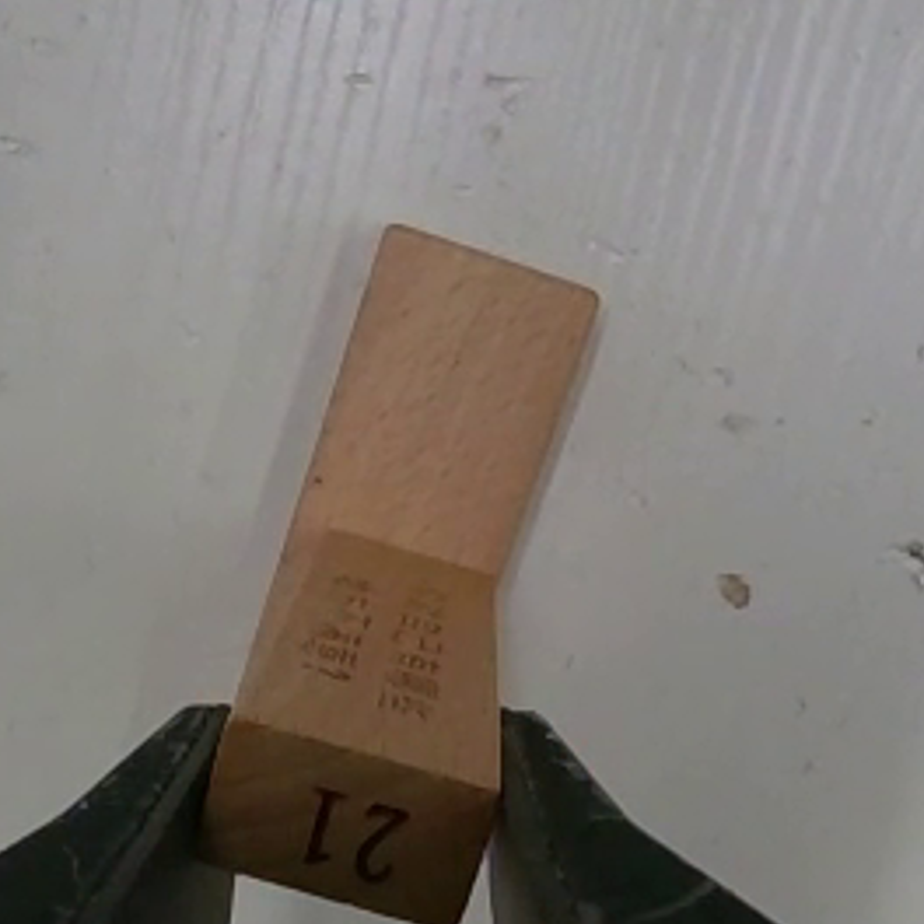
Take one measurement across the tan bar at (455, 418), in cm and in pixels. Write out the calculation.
True size ≈ 3.0 cm
Edge pixels: (338, 380), (551, 450)
Apparent size = √((551 - 338)² + (450 - 380)²) = 224 px
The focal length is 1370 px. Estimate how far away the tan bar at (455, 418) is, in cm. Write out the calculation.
Depth = focal length × true size / apparent size = 1370 × 3.0 / 224 = 18.3 cm
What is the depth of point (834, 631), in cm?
20.1
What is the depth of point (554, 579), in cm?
20.2
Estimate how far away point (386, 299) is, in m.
0.181
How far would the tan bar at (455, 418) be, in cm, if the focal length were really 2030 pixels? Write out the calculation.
Depth = focal length × true size / apparent size = 2030 × 3.0 / 224 = 27.2 cm
